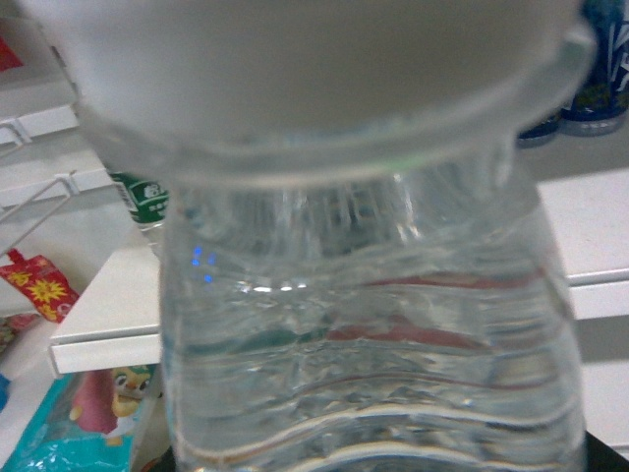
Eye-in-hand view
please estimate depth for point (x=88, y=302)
40 cm, roughly.
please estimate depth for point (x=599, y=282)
29 cm, roughly.
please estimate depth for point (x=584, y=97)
43 cm, roughly.
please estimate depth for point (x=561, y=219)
35 cm, roughly.
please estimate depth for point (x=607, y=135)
44 cm, roughly.
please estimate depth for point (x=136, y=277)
42 cm, roughly.
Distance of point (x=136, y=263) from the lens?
It's 44 cm away.
